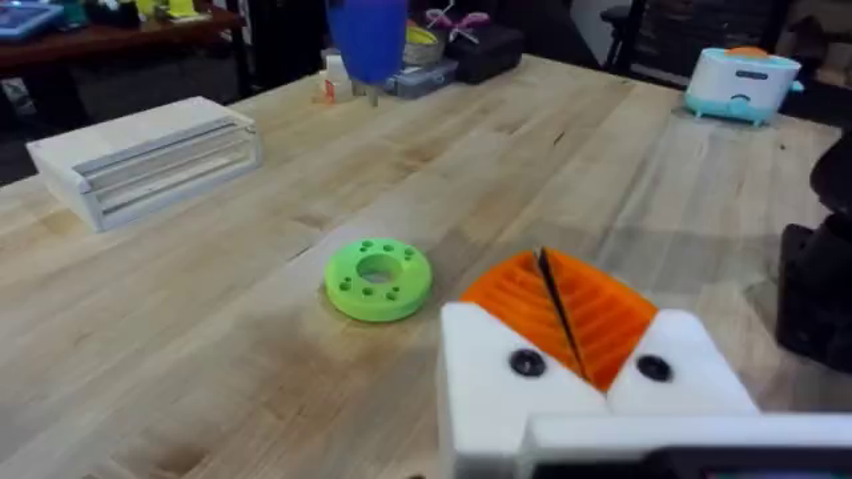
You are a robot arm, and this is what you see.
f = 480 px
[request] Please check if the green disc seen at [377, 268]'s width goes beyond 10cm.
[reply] no
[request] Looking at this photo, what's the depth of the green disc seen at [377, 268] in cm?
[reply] approx. 41.8cm
